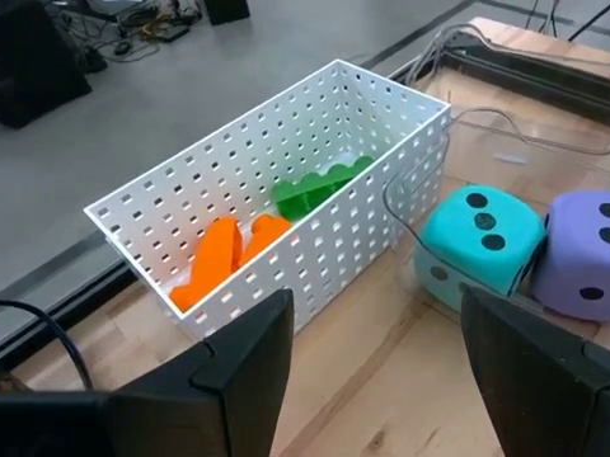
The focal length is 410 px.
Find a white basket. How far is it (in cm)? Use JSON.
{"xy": [313, 165], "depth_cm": 48.4}
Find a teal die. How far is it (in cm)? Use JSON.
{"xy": [481, 234], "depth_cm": 31.6}
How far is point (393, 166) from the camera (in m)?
0.34
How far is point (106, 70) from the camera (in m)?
2.50
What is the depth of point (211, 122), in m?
2.06
